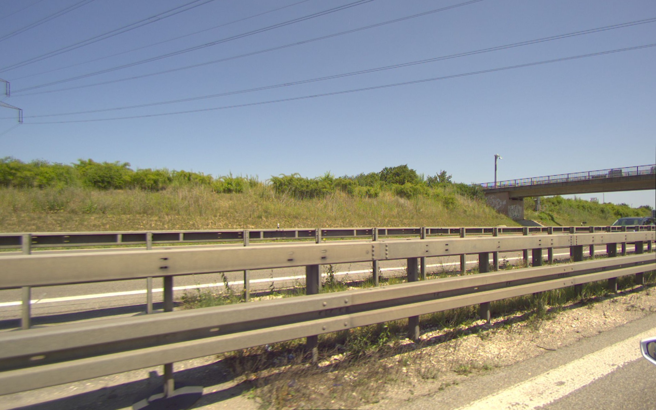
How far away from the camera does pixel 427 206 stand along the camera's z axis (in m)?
43.2

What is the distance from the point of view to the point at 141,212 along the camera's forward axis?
83.1 ft

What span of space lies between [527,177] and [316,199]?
33.4 meters

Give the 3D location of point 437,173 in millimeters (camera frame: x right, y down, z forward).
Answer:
(23196, -7055, 73201)

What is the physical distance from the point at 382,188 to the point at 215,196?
21.6 meters

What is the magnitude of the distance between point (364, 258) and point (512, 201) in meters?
57.9

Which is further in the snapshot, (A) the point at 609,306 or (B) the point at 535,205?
(B) the point at 535,205

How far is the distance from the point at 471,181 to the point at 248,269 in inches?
2222

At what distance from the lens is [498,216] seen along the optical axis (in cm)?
4891

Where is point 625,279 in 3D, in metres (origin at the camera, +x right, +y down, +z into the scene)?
(5.92, 1.39, 6.76)

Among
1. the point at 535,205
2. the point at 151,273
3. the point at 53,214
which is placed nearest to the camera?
the point at 151,273

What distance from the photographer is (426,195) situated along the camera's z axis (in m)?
47.2

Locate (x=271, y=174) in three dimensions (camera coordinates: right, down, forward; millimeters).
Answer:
(-6338, -3383, 36110)

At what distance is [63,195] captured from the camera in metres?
23.5

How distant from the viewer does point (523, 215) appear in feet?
182

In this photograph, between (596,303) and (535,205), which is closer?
(596,303)

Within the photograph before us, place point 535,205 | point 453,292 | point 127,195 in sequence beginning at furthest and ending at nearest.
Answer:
1. point 535,205
2. point 127,195
3. point 453,292

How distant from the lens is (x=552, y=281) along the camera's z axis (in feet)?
15.9

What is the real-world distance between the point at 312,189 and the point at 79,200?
66.1 ft

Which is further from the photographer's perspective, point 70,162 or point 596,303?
point 70,162

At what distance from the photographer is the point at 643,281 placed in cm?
720

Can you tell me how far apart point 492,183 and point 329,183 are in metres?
41.0

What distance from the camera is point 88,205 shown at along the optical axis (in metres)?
24.0
